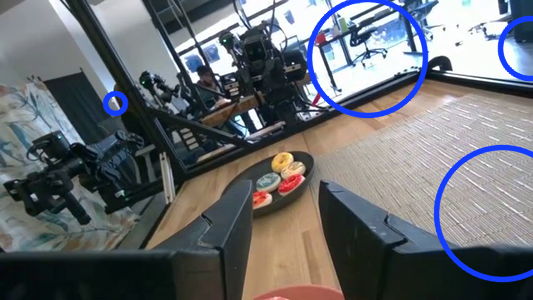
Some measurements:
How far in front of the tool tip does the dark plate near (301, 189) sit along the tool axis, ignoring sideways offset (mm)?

321 mm

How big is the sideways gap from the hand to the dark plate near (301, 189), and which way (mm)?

51 mm right

